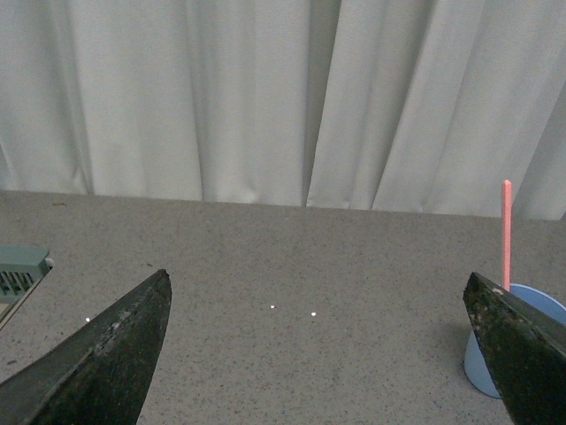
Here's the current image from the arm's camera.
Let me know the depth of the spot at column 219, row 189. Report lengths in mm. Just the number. 669
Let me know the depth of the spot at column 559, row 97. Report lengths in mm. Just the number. 577
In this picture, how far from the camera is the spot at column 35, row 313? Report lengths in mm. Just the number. 426
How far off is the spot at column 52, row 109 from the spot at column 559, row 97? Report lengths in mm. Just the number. 846
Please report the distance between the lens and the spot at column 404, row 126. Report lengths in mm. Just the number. 568
